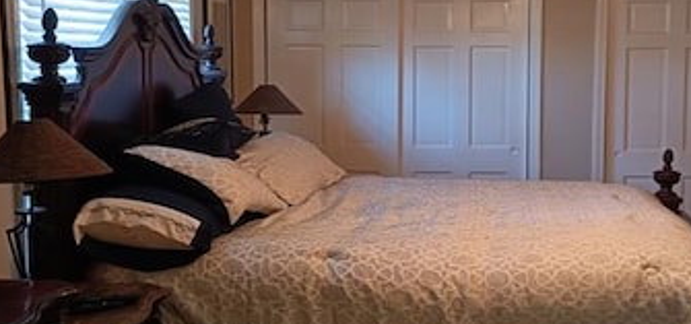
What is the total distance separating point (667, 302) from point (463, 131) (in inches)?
125

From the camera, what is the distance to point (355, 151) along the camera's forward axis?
580 centimetres

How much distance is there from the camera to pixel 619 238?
9.60ft

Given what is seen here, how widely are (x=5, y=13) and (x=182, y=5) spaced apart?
1821mm

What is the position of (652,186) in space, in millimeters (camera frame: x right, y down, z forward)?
(1946, 158, 5654)

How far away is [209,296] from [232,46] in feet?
9.92

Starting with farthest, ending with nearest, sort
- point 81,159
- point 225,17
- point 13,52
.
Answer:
point 225,17
point 13,52
point 81,159

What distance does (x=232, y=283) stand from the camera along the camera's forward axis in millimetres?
2774

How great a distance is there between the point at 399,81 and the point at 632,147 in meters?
1.52

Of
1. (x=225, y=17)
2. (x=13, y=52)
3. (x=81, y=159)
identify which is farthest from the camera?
(x=225, y=17)

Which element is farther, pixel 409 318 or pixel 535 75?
pixel 535 75

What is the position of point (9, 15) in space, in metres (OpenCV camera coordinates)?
(-1.07, -0.47, 2.97)

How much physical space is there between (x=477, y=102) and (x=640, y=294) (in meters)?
3.14

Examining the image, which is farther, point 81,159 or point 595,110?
point 595,110

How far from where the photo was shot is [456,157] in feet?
18.8

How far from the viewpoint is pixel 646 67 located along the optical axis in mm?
5524

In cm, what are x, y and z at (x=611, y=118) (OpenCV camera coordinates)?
(166, -27, 558)

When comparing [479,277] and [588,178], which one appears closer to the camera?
[479,277]

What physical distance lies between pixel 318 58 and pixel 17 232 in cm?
330

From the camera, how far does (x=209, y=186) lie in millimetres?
3027

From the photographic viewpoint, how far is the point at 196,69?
14.2 ft

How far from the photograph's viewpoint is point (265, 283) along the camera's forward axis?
2758mm

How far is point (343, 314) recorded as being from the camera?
2.71 meters
